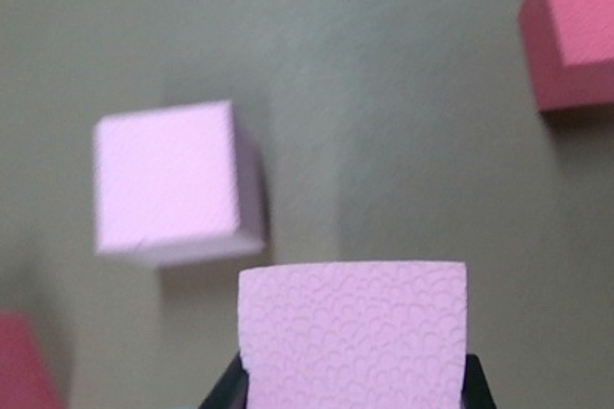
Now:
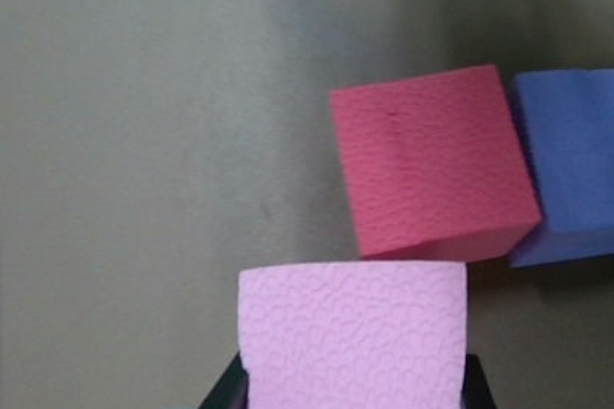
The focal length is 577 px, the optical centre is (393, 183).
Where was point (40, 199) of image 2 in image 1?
[297, 36]
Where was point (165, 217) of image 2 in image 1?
[389, 54]
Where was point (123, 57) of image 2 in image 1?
out of view
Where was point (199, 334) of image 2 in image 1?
[417, 136]
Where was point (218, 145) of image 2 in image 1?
[426, 7]
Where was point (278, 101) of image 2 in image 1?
out of view
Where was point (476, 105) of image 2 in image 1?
out of view
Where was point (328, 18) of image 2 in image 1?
out of view
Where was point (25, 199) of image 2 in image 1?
[286, 36]
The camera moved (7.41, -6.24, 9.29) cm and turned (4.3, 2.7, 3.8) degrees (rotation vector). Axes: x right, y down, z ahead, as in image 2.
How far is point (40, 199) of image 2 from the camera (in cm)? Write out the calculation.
In image 1: (297, 36)
Lens distortion: small
Corrected for the turn = (297, 36) rotated by (-4.3, -2.7, -3.8) degrees = (262, 88)
Disparity in x = 262 - 40 = 222 px
Pixels from centre = 262 - 393 = -131 px
Depth = (focal length * move right - pixels from centre * move ahead) / disparity = (577 * 7.41 - (-131) * 9.29) / 222 = (4275.57 - (-1216.99)) / 222 = 5492.56 / 222 = 24.7 cm
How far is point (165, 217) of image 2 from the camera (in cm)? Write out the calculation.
In image 1: (389, 54)
Lens distortion: small
Corrected for the turn = (389, 54) rotated by (-4.3, -2.7, -3.8) degrees = (355, 100)
Disparity in x = 355 - 165 = 190 px
Pixels from centre = 355 - 393 = -38 px
Depth = (focal length * move right - pixels from centre * move ahead) / disparity = (577 * 7.41 - (-38) * 9.29) / 190 = (4275.57 - (-353.02)) / 190 = 4628.59 / 190 = 24.4 cm
